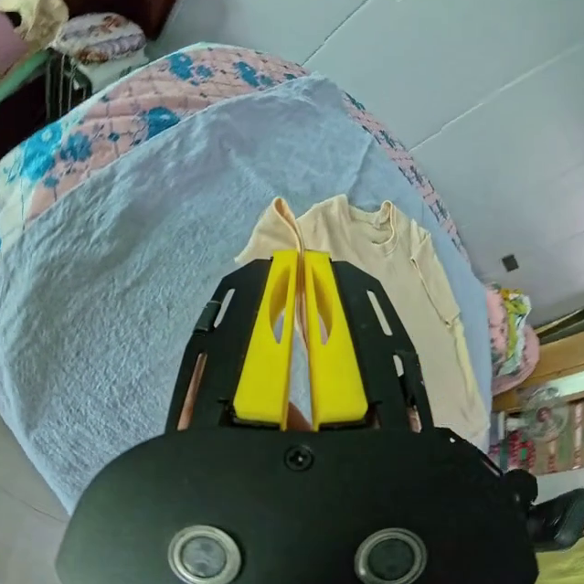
(1) I'm checking: the spot at pixel [194, 351] further than 5 cm from the camera? (Y/N)
Solution: Y
(2) quick q: the spot at pixel [333, 165] under 100 cm from the cam? (Y/N)
Solution: Y
(3) how far apart the spot at pixel [456, 160] and the spot at pixel [194, 351]
Use centimetres. No need to be exact. Answer in a sentence.
Solution: The spot at pixel [456, 160] and the spot at pixel [194, 351] sit about 135 cm from each other.
(4) With the spot at pixel [460, 145] as zero, what's the depth of the spot at pixel [526, 250], in centimetres? No need to be exact. Answer in a sentence.
Solution: The spot at pixel [526, 250] is more remote from the camera than the spot at pixel [460, 145] by 40 cm.
(5) is the spot at pixel [448, 350] nearer to camera compared to the spot at pixel [426, 130]
(Y/N)
Solution: Y
(6) Estimate the camera's range to the spot at pixel [456, 160]. Use centimetres. No need to be exact. Answer in a sentence.
Solution: Measured from the camera, the spot at pixel [456, 160] is 96 cm away.
